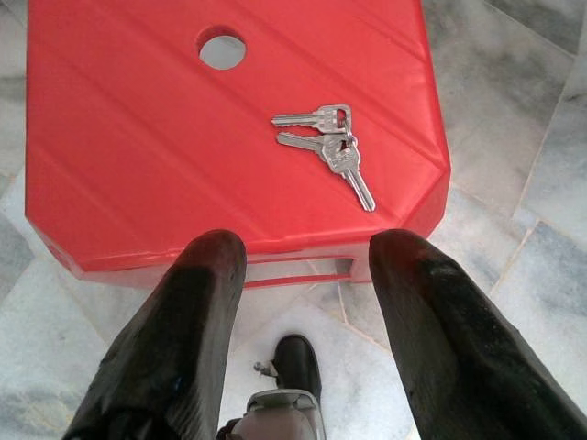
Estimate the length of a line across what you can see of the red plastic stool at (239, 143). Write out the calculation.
Physical span ≈ 26.4 cm
Endpoints: (27, 143), (445, 143)
Span in pixels = 445 − 27 = 418 px
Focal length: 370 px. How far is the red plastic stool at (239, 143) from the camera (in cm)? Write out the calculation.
Distance from the camera = focal length × physical span ÷ span in pixels = 370 × 26.4 ÷ 418 = 23.4 cm
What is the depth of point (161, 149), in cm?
23.0
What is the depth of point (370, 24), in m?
0.237
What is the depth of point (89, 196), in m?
0.229
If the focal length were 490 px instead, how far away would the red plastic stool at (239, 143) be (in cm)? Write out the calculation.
Distance from the camera = focal length × physical span ÷ span in pixels = 490 × 26.4 ÷ 418 = 30.9 cm
